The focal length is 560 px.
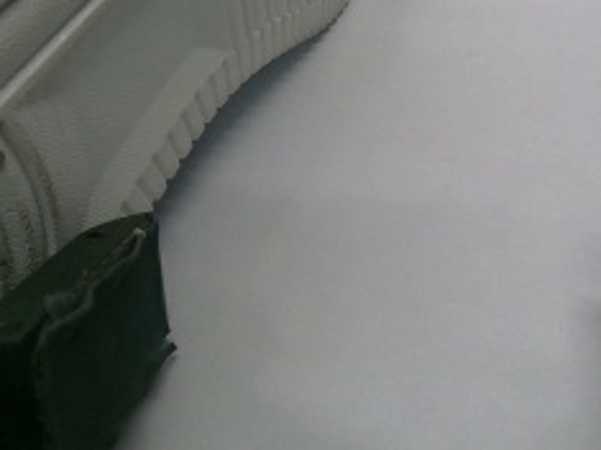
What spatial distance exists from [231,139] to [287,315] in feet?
0.174

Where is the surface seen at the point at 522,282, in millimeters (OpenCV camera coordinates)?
(43, 11, 105)

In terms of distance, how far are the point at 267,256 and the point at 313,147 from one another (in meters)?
0.034

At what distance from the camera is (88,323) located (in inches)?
2.66

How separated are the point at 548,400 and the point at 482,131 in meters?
0.068

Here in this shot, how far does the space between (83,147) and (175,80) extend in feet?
0.082

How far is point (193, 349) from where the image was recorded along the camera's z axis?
94 millimetres

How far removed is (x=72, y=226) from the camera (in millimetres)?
85

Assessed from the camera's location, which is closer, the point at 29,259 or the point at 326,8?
the point at 29,259

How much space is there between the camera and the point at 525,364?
0.094m

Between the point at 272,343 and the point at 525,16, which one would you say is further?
the point at 525,16

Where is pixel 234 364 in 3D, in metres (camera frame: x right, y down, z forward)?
(-0.011, 0.024, 0.100)

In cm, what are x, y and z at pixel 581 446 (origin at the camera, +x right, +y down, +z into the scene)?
(4.5, 3.5, 8.5)

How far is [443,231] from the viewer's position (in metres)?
0.114

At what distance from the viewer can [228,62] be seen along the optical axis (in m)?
0.123

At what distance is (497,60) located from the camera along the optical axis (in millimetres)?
152

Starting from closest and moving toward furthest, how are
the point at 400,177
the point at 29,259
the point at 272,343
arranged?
the point at 29,259 → the point at 272,343 → the point at 400,177

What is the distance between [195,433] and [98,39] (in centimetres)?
6.2

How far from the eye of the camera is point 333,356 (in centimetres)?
9.9

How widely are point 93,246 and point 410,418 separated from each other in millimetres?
56

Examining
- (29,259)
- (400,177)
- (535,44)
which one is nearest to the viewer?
(29,259)

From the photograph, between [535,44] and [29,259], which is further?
[535,44]

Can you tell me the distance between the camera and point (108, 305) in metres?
0.072
